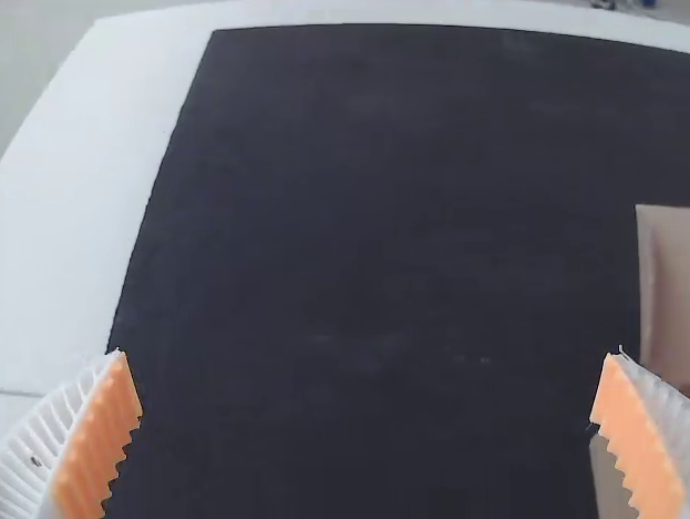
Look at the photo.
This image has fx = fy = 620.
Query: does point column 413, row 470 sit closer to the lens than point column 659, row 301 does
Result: no
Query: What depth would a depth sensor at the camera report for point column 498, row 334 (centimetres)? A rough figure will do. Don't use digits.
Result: forty-nine centimetres
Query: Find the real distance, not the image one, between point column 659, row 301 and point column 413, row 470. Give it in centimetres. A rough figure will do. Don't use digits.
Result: twenty-one centimetres
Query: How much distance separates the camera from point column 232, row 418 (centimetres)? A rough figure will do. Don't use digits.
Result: forty-four centimetres
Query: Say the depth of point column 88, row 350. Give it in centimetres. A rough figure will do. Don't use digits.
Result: forty-eight centimetres
